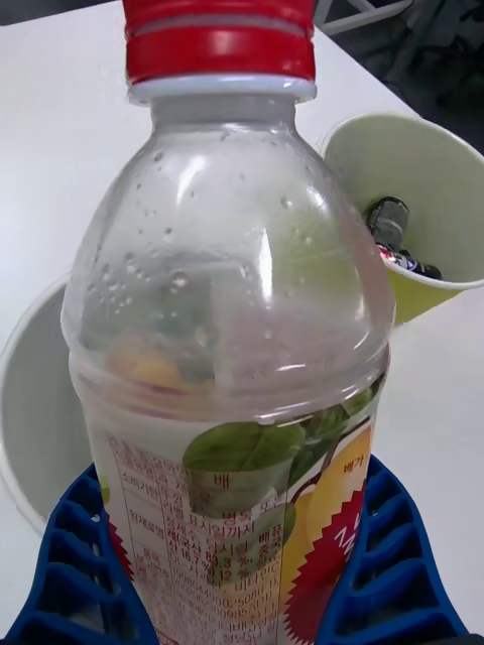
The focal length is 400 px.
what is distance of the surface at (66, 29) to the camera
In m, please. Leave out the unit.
0.678

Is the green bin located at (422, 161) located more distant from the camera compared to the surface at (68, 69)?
No

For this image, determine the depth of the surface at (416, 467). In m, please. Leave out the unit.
0.493

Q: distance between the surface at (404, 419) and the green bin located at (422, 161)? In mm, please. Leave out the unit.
315

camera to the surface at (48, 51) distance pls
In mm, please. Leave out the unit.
648

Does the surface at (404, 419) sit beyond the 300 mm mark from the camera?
Yes

